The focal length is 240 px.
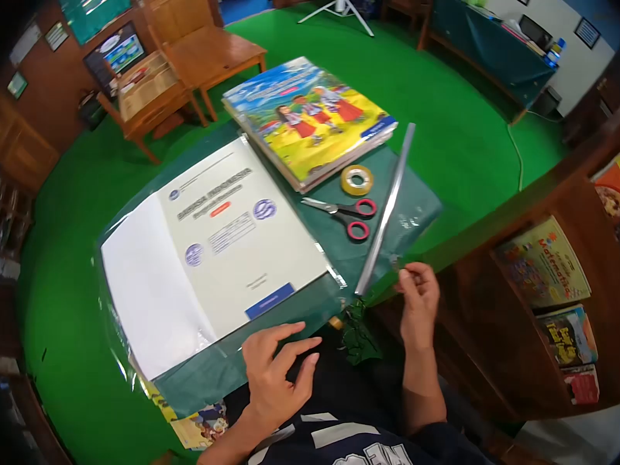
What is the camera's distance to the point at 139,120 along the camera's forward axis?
3.021 ft

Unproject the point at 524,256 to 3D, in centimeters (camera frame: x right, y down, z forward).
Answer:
(46.2, 5.2, 35.6)

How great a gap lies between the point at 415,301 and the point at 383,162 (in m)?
0.237

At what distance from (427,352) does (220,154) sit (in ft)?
1.569

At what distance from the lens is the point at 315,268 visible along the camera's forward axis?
0.336 metres

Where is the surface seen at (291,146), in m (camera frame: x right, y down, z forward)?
(-0.031, -0.136, 0.361)

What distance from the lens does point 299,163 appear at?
34.9 centimetres

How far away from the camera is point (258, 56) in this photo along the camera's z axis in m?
1.089

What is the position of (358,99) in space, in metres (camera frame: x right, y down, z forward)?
(0.086, -0.246, 0.386)

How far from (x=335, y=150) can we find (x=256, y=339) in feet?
0.959

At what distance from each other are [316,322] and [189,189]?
0.306 m

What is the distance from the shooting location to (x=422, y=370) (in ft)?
0.944

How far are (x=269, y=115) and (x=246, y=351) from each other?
0.381 metres

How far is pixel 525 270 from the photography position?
0.368 metres

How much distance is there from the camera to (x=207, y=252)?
0.344m

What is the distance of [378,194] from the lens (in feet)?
1.198

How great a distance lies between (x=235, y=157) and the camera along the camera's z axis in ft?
1.299
